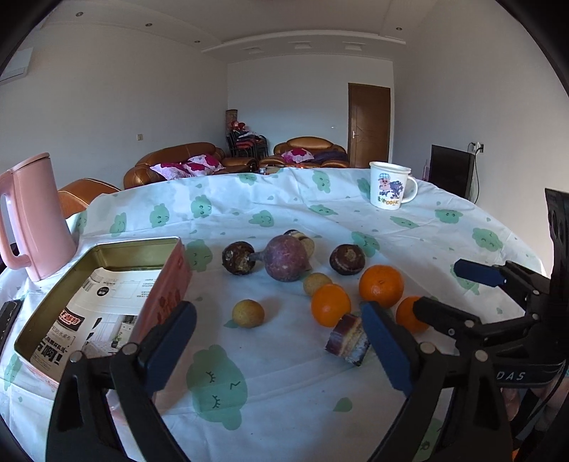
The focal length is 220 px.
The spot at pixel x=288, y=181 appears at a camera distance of 47.8 centimetres.
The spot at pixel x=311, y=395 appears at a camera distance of 12.2 centimetres.
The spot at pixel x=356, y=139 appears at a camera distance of 384.0 centimetres.
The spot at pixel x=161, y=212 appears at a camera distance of 40.4 centimetres.
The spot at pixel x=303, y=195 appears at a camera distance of 48.2 centimetres.
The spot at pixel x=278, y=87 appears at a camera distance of 369.3 centimetres.
